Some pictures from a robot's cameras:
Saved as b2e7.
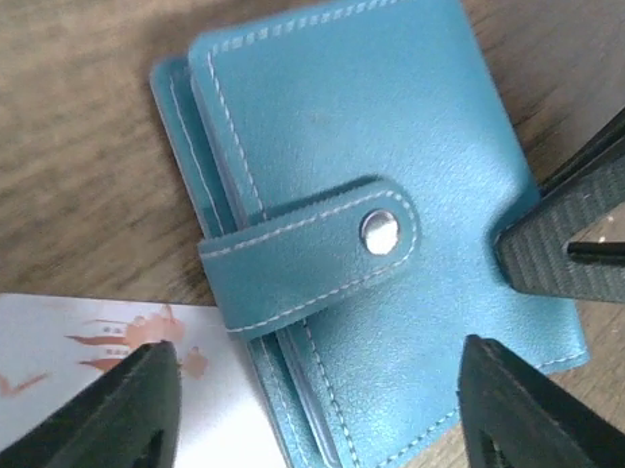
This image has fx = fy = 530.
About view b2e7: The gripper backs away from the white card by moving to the right.
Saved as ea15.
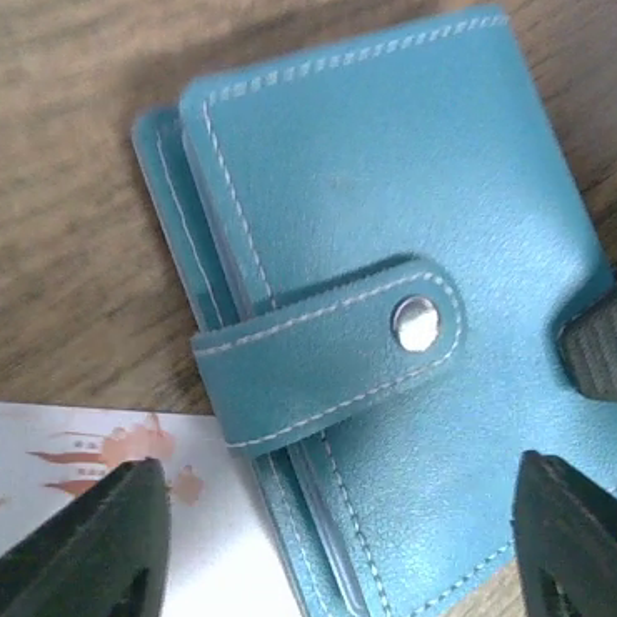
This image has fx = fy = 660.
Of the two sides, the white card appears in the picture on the left.
